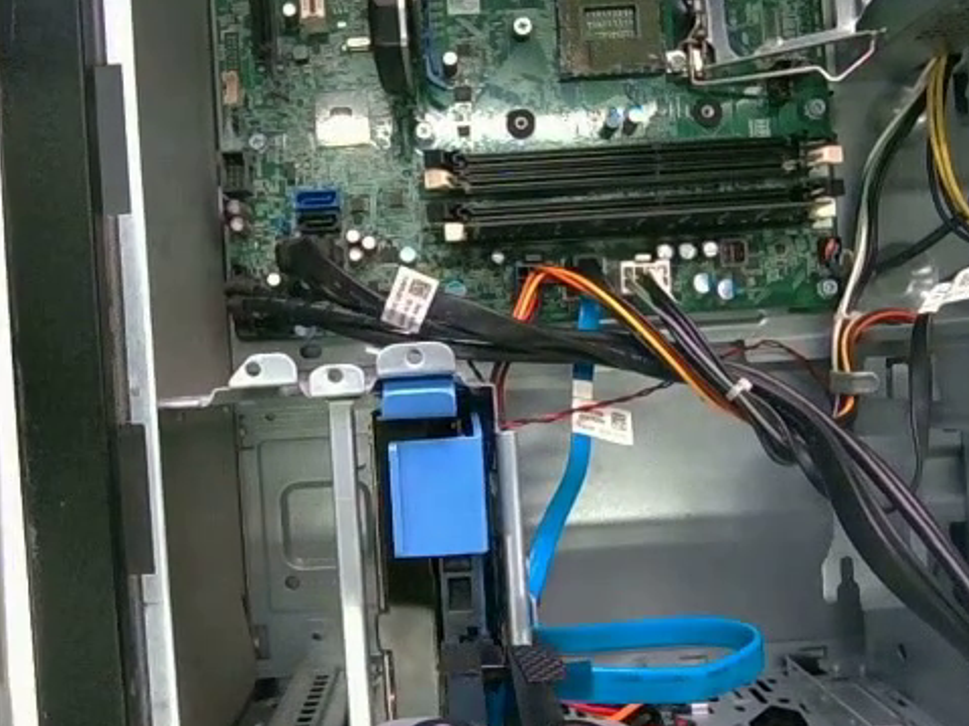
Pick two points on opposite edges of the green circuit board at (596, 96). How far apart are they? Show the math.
Physical size ≈ 24.2 cm
Edges: (223, 96), (828, 96)
Size in pixels = 828 - 223 = 605 px
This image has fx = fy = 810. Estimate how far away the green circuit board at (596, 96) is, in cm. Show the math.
Depth = focal length · physical size / size in pixels = 810 · 24.2 / 605 = 32.4 cm
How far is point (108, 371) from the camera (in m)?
0.165
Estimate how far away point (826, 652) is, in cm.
33.4
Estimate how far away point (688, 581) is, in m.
0.338
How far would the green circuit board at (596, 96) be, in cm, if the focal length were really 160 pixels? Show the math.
Depth = focal length · physical size / size in pixels = 160 · 24.2 / 605 = 6.4 cm
